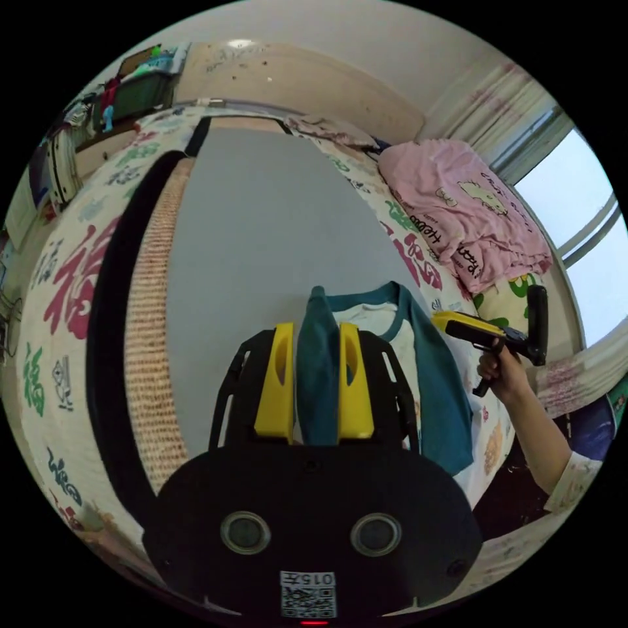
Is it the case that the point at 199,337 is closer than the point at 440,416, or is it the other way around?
the point at 199,337

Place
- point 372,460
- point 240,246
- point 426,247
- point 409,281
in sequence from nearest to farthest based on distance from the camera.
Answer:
point 372,460
point 240,246
point 409,281
point 426,247

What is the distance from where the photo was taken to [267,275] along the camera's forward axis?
0.283 m

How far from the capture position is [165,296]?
207 mm

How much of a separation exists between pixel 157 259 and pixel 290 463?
33.1 centimetres

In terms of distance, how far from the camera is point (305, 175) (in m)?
0.481

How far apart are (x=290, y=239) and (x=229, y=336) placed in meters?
0.219

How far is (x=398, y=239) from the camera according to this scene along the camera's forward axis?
0.538m

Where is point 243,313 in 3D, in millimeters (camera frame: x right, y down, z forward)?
(-101, -10, 244)

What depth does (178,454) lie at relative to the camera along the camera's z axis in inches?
5.68

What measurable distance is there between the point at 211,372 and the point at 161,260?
0.649 ft

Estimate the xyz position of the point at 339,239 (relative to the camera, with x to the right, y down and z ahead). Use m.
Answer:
(0.056, -0.186, 0.395)

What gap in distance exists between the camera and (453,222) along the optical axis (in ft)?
1.865

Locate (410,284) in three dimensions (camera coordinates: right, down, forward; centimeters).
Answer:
(25.0, -9.5, 44.0)

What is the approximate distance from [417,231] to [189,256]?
808 mm

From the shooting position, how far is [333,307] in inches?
11.72

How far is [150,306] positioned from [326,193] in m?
0.523

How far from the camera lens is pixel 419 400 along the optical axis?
300 millimetres

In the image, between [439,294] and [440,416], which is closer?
[440,416]

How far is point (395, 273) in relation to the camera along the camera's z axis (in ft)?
1.413

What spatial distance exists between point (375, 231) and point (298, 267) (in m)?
0.308

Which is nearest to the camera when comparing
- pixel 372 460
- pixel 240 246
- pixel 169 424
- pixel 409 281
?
pixel 372 460

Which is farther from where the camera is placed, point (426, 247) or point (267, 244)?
point (426, 247)
